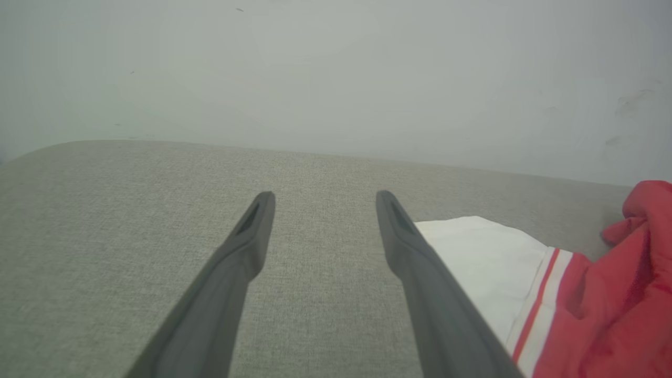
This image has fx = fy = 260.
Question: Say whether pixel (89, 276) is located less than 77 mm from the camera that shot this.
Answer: no

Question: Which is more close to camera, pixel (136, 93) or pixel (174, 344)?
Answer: Pixel (174, 344).

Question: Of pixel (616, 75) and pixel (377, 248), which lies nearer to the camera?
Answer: That would be pixel (377, 248).

